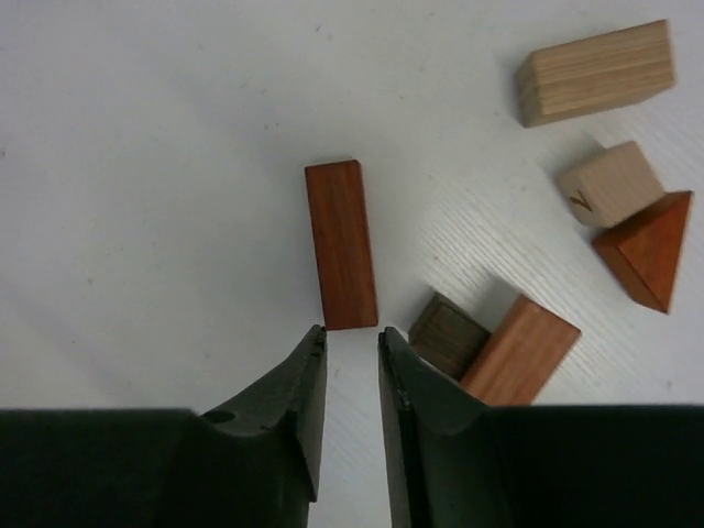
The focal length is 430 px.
Reading the image line by line, starting at the top like a page of text, which of the dark brown cube seen at (x=446, y=336) or the reddish-brown bar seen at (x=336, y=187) comes earlier?
The reddish-brown bar.

With a horizontal ruler's zero at the left edge of the photo, which has the smaller reading, the dark brown cube seen at (x=446, y=336) or the reddish-brown bar?
The reddish-brown bar.

Consider two statements: the dark brown cube seen at (x=446, y=336) is to the right of the pale tan block seen at (x=614, y=184), and the dark brown cube seen at (x=446, y=336) is to the left of the pale tan block seen at (x=614, y=184). Which statement holds, the second claim or the first claim?
The second claim.

Approaching the reddish-brown bar to sweep it over to the pale tan block seen at (x=614, y=184): come at it from the left or right, in camera terms?
Left.

